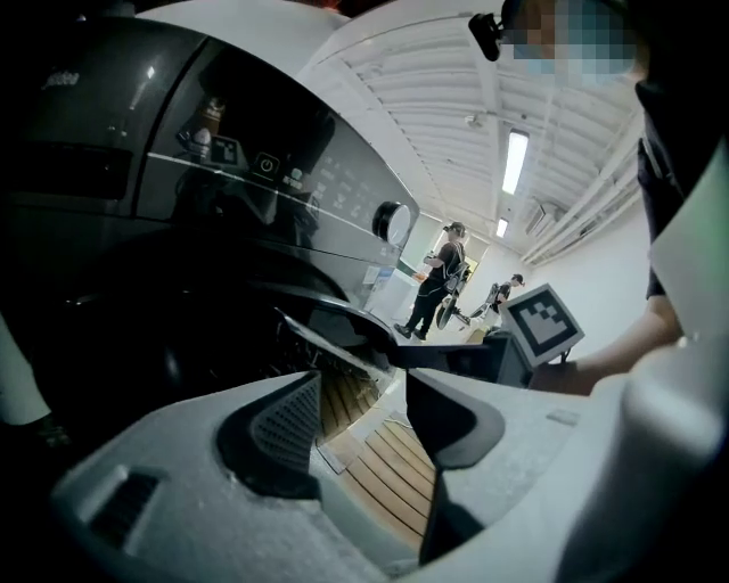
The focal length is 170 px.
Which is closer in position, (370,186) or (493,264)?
(370,186)

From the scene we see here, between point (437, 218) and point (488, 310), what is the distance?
3703 mm

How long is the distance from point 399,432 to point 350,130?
1.361 m

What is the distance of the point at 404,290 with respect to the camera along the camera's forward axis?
2784 mm

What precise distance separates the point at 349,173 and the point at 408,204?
0.146 meters

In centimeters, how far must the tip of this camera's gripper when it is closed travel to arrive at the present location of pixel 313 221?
14.4

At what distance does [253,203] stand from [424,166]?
4383 mm

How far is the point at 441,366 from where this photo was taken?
151 mm

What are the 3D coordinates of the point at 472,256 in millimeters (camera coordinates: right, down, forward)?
(3331, -965, 4819)

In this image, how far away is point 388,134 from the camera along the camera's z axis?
2693 mm

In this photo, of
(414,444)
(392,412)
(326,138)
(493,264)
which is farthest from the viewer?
(493,264)

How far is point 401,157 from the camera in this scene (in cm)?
337.2

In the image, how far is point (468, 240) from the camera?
493.9 cm

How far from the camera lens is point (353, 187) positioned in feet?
0.576

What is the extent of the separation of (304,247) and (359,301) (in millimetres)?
166

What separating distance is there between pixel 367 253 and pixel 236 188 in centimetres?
18.8

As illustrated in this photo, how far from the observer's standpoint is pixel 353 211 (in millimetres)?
194

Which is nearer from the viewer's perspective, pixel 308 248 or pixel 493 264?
pixel 308 248

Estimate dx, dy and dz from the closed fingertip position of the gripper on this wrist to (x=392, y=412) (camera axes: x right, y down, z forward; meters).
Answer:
(0.188, 0.847, 0.960)

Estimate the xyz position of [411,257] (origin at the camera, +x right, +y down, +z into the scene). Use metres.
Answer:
(1.549, -0.992, 5.554)

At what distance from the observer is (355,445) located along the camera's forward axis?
0.705m

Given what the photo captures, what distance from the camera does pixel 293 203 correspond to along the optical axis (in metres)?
0.138

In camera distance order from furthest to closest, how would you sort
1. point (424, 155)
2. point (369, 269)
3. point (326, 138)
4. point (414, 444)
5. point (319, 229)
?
point (424, 155)
point (414, 444)
point (369, 269)
point (319, 229)
point (326, 138)

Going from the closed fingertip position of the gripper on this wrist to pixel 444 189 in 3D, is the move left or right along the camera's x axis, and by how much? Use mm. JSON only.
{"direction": "right", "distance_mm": 2015}

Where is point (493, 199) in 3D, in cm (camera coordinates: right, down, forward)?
(248.5, -170.1, 265.7)

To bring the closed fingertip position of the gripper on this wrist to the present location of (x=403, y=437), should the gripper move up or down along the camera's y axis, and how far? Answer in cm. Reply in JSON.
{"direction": "down", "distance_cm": 90.5}
